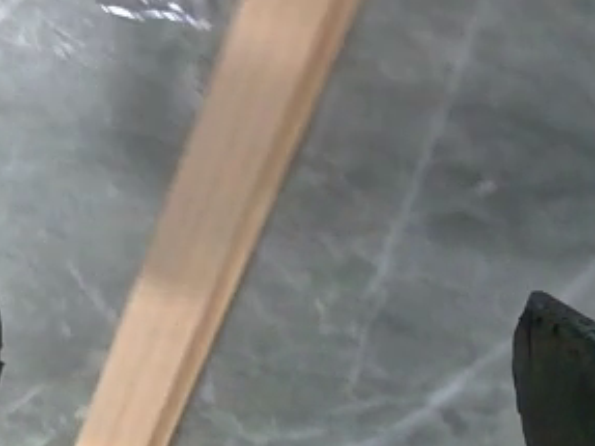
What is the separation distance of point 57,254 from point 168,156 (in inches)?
1.43

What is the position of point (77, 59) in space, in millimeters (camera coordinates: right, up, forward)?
(-44, 33, 179)

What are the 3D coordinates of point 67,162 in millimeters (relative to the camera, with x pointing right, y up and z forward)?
(-49, 13, 189)

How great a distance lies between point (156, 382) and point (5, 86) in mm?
69

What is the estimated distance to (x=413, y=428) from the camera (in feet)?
0.714

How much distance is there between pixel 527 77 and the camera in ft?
0.578

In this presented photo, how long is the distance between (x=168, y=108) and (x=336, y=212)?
42mm

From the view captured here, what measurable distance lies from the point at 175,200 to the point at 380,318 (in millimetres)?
60

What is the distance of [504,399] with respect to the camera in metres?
0.212

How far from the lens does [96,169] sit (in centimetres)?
19.0

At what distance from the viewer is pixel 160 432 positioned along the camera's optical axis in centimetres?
20.3

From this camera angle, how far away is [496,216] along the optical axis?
19.0 cm

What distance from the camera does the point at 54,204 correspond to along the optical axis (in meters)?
0.194

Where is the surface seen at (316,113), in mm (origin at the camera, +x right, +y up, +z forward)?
(4, 22, 182)

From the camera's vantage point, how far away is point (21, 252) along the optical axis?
200 mm

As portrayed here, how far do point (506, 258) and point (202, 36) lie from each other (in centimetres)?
8.0

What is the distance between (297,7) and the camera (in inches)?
5.93

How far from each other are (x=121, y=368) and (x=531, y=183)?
94 millimetres
